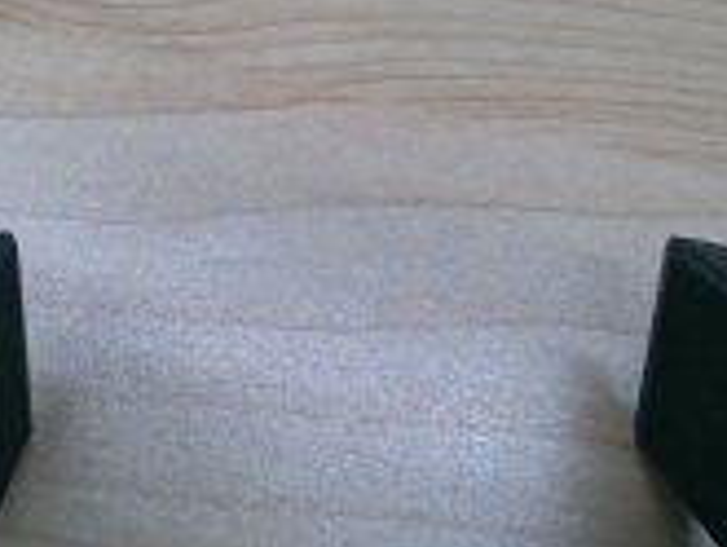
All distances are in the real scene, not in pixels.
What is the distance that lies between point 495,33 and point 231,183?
0.044 m

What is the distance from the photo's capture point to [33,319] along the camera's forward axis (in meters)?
0.108

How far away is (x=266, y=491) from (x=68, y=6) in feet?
0.241

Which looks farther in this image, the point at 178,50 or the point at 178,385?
the point at 178,50

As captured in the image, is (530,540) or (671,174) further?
(671,174)

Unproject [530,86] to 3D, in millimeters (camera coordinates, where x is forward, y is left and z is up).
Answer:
(132, -22, 25)

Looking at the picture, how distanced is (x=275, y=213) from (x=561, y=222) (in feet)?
0.117

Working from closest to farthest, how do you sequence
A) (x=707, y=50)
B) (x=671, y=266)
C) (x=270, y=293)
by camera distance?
1. (x=671, y=266)
2. (x=270, y=293)
3. (x=707, y=50)

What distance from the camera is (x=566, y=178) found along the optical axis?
4.94 inches

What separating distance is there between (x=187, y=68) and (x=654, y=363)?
0.070 m

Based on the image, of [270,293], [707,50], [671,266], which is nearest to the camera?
[671,266]

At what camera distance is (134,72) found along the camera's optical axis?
0.412 feet

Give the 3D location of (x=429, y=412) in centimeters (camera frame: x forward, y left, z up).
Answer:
(10.9, -0.7, -1.5)

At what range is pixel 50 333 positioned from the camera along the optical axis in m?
0.107

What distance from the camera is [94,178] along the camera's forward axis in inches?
4.62

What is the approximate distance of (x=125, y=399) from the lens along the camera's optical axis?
105 mm

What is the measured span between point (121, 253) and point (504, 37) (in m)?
0.061

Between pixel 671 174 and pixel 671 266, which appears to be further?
pixel 671 174

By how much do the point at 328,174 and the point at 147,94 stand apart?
0.026 meters

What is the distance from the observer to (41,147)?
0.118 m

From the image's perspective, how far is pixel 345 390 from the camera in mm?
108

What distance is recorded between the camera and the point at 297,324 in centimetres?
11.1

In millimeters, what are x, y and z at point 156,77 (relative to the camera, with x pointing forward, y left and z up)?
(125, 28, 26)
